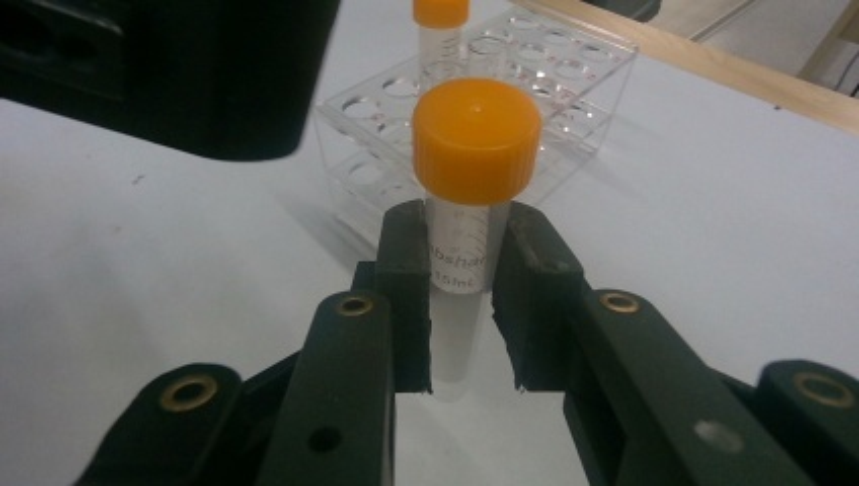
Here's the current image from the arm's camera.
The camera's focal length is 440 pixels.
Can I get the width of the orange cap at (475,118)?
0.7 inches.
